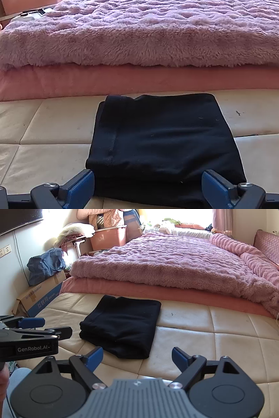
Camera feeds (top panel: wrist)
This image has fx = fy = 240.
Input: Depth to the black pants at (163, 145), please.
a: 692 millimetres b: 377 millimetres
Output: b
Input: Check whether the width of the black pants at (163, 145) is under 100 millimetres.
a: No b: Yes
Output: a
